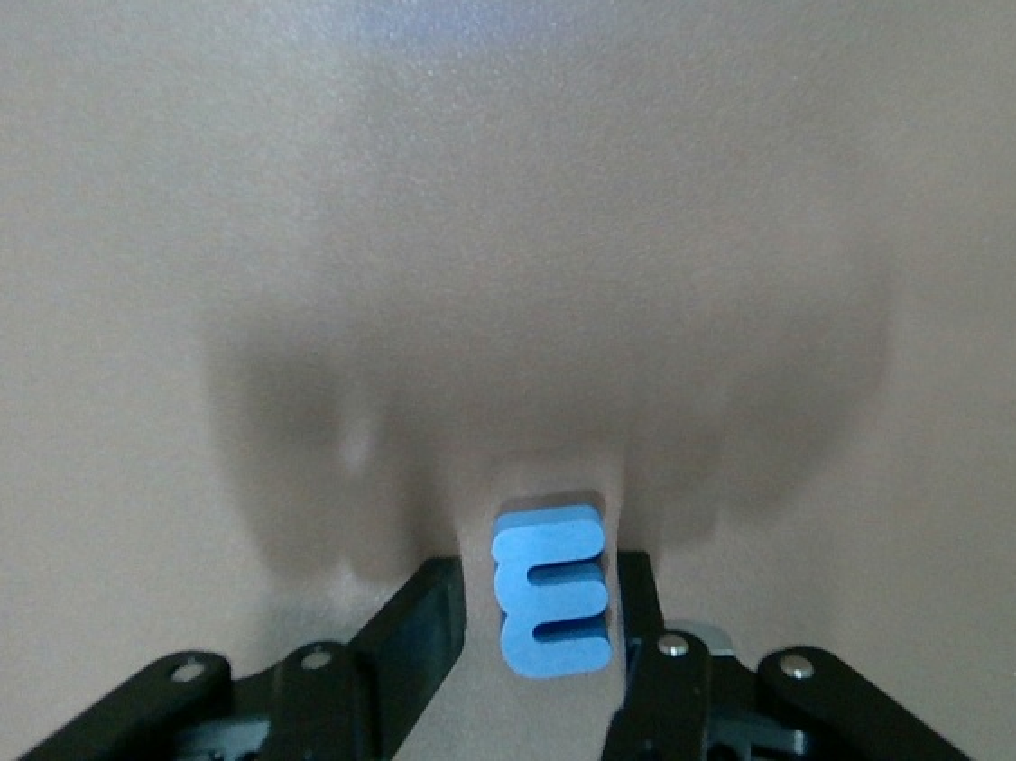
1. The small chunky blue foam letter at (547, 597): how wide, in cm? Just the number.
2.3
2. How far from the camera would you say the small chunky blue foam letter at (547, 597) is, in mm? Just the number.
144
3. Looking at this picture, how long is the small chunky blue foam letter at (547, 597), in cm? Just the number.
3.6
